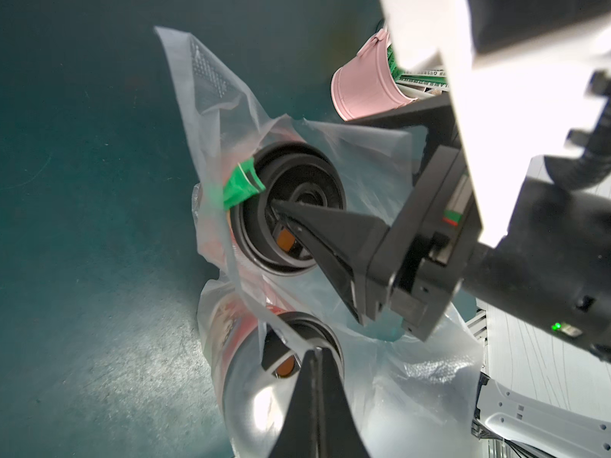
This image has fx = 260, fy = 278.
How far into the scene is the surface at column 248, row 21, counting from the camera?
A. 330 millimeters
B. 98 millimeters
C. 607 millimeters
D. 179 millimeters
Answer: A
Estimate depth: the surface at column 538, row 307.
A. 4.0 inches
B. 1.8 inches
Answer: A
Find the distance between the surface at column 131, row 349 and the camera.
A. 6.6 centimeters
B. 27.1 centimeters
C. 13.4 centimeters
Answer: B
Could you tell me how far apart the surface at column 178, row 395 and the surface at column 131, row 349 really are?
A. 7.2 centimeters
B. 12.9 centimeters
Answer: A
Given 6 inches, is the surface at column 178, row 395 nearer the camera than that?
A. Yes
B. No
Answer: B
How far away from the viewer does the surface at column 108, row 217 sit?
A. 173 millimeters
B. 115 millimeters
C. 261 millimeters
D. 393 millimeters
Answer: C
